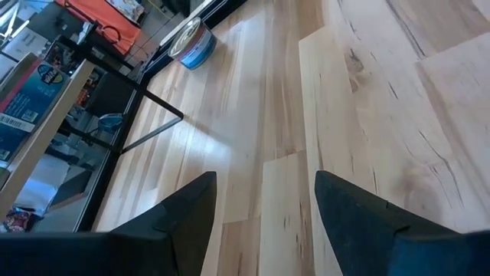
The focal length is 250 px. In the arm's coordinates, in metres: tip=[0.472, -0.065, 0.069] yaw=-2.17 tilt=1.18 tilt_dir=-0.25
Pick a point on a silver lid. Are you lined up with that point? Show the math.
Silver lid: at (186, 34)
Spot straight below the gripper: (343, 232)
Offset right in the image ≈ -0.161 m
Offset up in the image ≈ 0.366 m
Image right, in the arm's axes = (cos(yaw), sin(yaw)) = (cos(-2.17), sin(-2.17)) = (-0.564, -0.826)
Image up, in the arm's axes = (-sin(yaw), cos(yaw)) = (0.826, -0.564)
Move = offset right * image right + offset up * image up = -0.161 * (-0.564, -0.826) + 0.366 * (0.826, -0.564) = (0.393, -0.073) m
Target = tip + move = (0.472, -0.065) + (0.393, -0.073) = (0.865, -0.138) m
Length of the move = sqrt(0.393^2 + (-0.073)^2) = 0.400 m
Lined up (within 0.02 m)? 0.400 >= 0.02, so no
